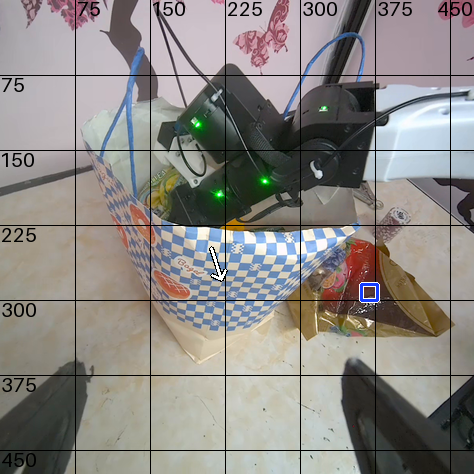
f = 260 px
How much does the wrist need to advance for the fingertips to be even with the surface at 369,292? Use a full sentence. To be level with the surface at 369,292, the gripper must still advance 28.1 centimetres.
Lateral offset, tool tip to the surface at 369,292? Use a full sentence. Relative to the jaws, the side-to-side position of the surface at 369,292 is 26.3 centimetres right.
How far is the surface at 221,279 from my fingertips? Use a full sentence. The distance from the fingertips to the surface at 221,279 is 18.7 centimetres.
